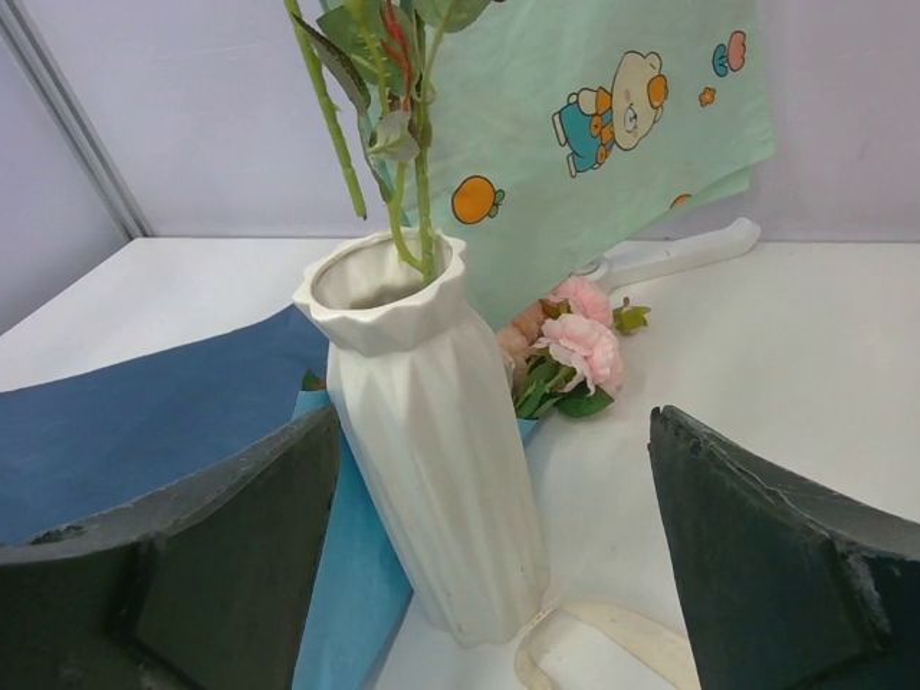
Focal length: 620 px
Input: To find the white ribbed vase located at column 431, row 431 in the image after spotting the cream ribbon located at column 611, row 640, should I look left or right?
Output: left
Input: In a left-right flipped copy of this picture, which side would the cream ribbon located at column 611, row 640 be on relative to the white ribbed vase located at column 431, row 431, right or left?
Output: left
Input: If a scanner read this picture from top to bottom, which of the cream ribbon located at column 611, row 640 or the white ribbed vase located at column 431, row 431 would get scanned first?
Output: the white ribbed vase
